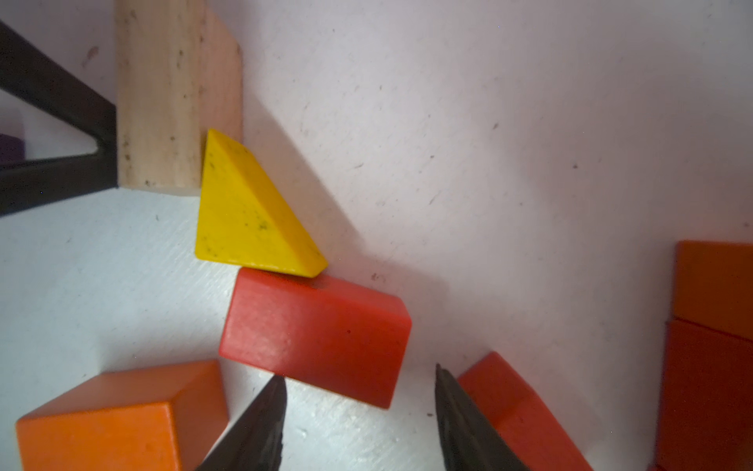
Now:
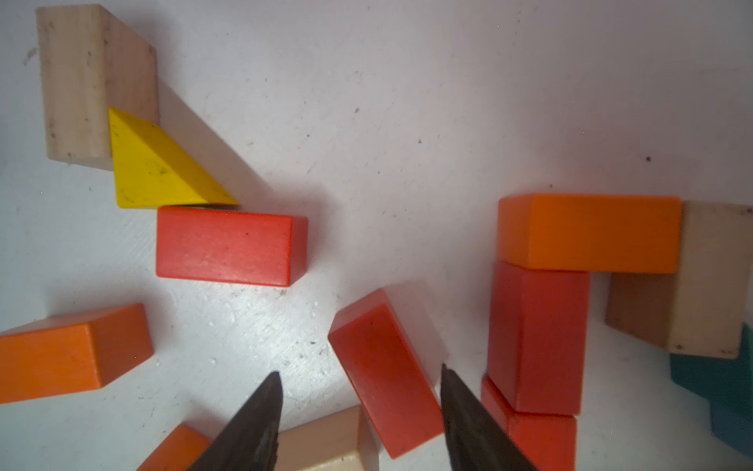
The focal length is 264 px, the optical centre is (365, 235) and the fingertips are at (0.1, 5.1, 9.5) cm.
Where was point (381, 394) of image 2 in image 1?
out of view
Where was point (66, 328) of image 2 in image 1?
[139, 406]
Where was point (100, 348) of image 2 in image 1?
[180, 432]
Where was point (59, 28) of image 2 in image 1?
[142, 18]
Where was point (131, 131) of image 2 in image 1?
[231, 165]
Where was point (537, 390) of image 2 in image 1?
out of view
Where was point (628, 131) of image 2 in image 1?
out of view
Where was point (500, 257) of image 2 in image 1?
[676, 314]
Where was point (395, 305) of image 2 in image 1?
[537, 371]
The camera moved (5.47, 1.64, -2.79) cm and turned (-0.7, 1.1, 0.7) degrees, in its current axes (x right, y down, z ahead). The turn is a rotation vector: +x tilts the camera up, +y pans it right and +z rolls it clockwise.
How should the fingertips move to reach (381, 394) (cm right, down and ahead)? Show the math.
Match in image 1: out of view, so can't triangulate
Depth ≈ 11.4 cm
Right of the camera ≈ 0.7 cm
Down from the camera ≈ 6.4 cm
Offset = (right, down, depth) − fingertips = (0.7, 6.4, 11.4) − (0.1, 5.1, 9.5) = (0.6, 1.3, 1.9) cm
Would closing now pinch that exact spot? no
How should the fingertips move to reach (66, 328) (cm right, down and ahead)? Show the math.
Match in image 1: (139, 406)
Lens distortion: small
Without the rotation = (139, 406) rotated by (0.7, -1.1, -0.7) degrees = (134, 407)
Shift in y = 407 − 328 = 79 px
Pixels from centre = 407 − 235 = 172 px
Depth = (focal length × move down − pixels from centre × move ahead) / shift = (264 × 1.64 − 172 × (-2.79)) / 79 = (432.96 − (-479.88)) / 79 = 912.84 / 79 = 11.6 cm
Right of the camera ≈ -13.2 cm
Down from the camera ≈ 3.8 cm
Offset = (right, down, depth) − fingertips = (-13.2, 3.8, 11.6) − (0.1, 5.1, 9.5) = (-13.3, -1.3, 2.1) cm
Would closing now pinch that exact spot? no
